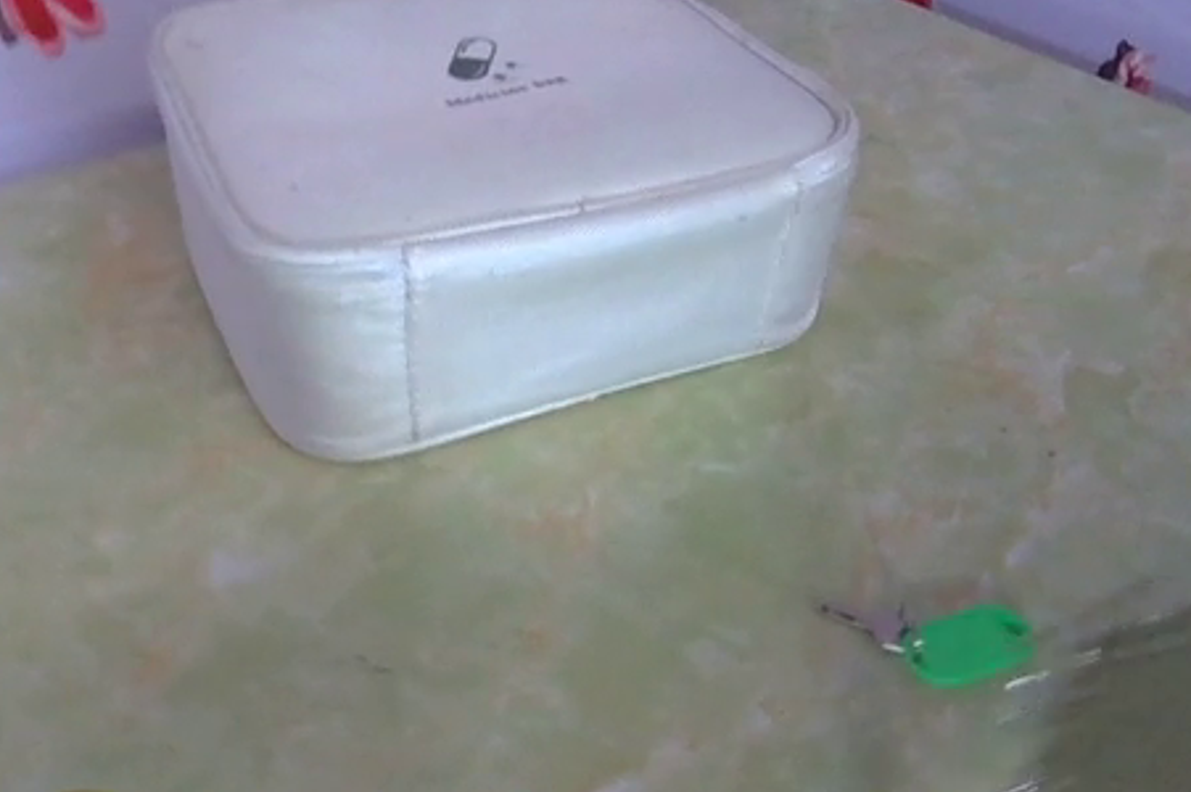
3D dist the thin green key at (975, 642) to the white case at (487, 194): 0.220 m
